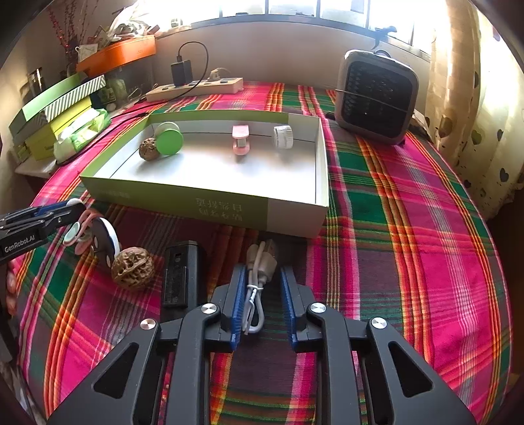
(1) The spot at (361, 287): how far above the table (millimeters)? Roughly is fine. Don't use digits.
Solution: Zero millimetres
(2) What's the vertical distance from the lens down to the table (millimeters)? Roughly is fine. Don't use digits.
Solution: One hundred twenty-four millimetres
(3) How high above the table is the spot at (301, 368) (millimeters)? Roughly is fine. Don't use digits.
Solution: Zero millimetres
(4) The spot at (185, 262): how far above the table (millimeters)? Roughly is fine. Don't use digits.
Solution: Twenty millimetres
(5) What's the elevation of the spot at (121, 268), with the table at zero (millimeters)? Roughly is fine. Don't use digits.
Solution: Twenty-five millimetres
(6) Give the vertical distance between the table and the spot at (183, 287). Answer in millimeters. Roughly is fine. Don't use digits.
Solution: Twenty-three millimetres
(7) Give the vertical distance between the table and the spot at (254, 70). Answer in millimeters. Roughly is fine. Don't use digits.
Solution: Thirty millimetres
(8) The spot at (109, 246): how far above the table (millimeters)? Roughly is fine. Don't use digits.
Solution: Twenty-five millimetres
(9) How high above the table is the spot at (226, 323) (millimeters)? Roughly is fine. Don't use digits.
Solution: Forty-two millimetres
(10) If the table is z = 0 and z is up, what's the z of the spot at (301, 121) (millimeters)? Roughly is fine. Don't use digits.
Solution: Thirty millimetres
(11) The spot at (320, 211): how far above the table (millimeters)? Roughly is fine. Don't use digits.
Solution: Thirty-four millimetres
